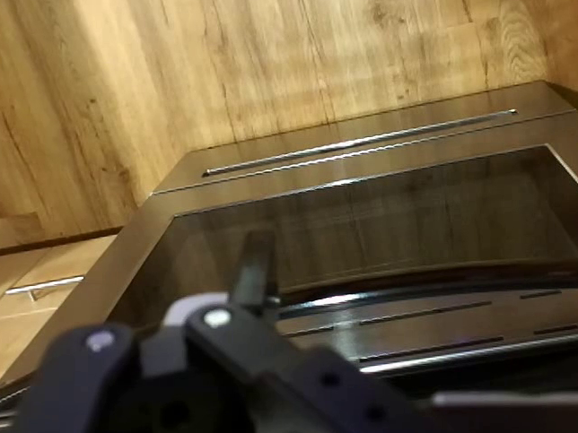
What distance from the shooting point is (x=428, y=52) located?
1271 mm

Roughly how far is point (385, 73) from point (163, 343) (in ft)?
4.069

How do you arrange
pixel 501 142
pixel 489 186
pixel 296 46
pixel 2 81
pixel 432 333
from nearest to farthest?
pixel 432 333
pixel 489 186
pixel 501 142
pixel 296 46
pixel 2 81

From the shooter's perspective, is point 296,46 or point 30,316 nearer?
point 30,316

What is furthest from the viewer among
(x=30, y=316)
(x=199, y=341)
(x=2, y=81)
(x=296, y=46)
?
(x=2, y=81)

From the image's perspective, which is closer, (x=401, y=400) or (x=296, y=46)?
(x=401, y=400)

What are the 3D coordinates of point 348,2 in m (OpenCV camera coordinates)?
(0.116, -0.415, 1.253)

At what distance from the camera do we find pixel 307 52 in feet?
4.271

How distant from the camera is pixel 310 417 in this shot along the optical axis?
87 mm

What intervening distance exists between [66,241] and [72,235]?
0.059ft

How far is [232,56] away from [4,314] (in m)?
0.636

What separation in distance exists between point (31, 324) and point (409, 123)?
0.741m

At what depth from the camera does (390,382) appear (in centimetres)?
56.6

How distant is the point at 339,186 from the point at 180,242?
25.3 centimetres

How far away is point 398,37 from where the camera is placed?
126.8 centimetres

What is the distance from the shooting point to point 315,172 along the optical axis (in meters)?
1.103

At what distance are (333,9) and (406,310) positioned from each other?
79.6 cm

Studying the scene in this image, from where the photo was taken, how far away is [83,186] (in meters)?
1.481

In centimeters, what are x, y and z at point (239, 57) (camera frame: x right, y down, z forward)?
(-9.9, -32.0, 132.4)

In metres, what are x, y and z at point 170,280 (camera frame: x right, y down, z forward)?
(-0.148, 0.080, 0.849)

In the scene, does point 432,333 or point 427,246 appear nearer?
point 432,333

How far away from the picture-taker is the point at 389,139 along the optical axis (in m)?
1.171

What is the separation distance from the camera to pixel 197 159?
1.360 metres
